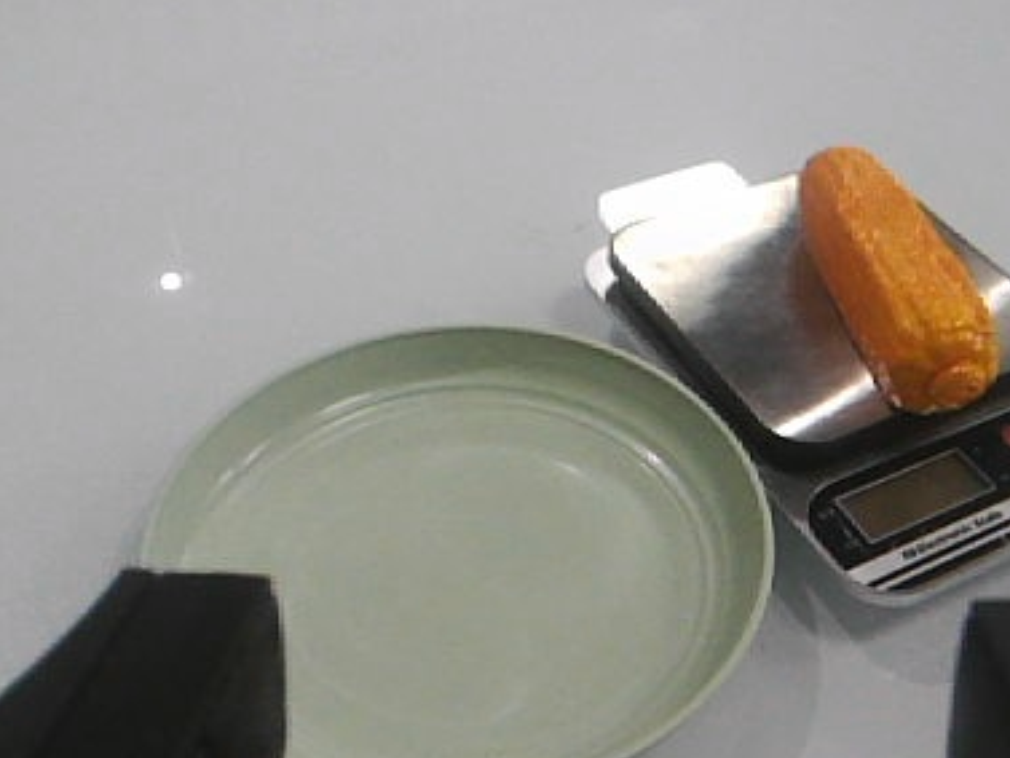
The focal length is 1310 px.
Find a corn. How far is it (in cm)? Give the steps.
Position in the image: (912, 306)
Opposite edges: (840, 307), (949, 248)
Apparent size = sqrt((949 - 840)^2 + (307 - 248)^2) = 124 px
Physical size ≈ 4.2 cm
Depth = focal length * physical size / apparent size = 1310 * 4.2 / 124 = 44.4 cm
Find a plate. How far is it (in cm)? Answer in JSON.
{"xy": [507, 531], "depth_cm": 44.6}
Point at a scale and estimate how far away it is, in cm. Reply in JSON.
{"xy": [912, 504], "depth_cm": 44.1}
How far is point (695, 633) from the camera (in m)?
0.41
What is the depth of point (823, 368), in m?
0.47
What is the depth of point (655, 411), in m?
0.47
